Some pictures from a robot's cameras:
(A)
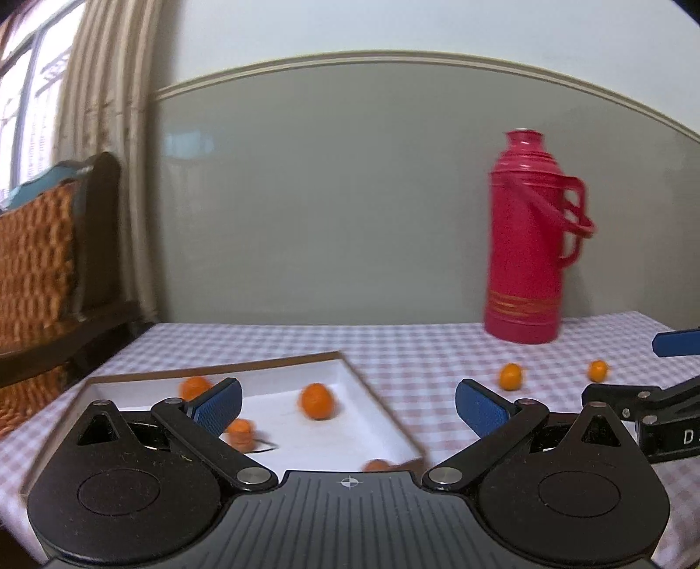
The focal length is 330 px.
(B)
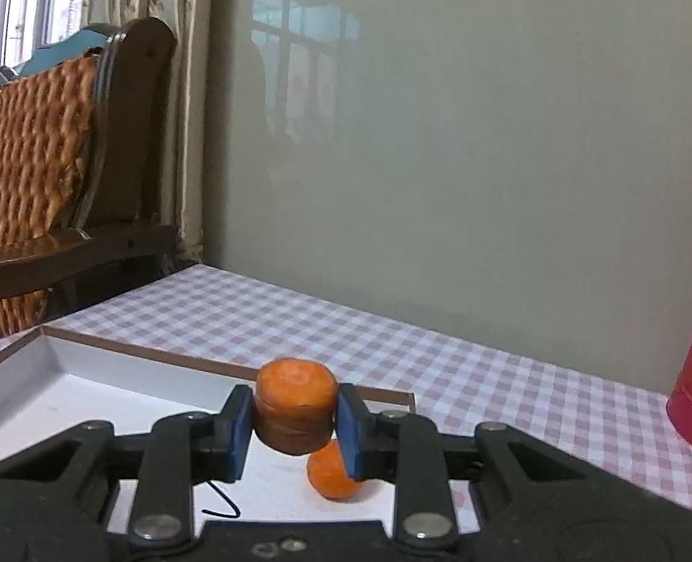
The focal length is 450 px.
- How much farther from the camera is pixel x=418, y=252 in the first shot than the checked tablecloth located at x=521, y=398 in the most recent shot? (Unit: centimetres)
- 20.6 centimeters
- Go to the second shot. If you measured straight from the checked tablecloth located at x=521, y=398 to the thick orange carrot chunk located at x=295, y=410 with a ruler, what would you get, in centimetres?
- 35.2 centimeters
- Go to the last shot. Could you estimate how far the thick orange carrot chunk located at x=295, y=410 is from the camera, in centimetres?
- 12.5 centimeters
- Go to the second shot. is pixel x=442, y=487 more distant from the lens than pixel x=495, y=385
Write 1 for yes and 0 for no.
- 0
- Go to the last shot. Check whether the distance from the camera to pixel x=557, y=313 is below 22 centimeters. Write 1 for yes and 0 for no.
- 0
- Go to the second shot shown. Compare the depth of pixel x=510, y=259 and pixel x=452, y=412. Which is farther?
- pixel x=510, y=259
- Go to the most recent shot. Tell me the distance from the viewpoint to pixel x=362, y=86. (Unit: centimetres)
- 56.4 centimeters
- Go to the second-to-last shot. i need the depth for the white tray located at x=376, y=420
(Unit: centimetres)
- 29.0 centimeters
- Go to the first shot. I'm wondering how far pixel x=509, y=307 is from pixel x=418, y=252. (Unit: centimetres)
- 20.6 centimeters
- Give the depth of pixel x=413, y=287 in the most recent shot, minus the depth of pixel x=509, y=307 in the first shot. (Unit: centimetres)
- 9.0 centimeters
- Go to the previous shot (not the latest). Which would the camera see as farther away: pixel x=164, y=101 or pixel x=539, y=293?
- pixel x=164, y=101
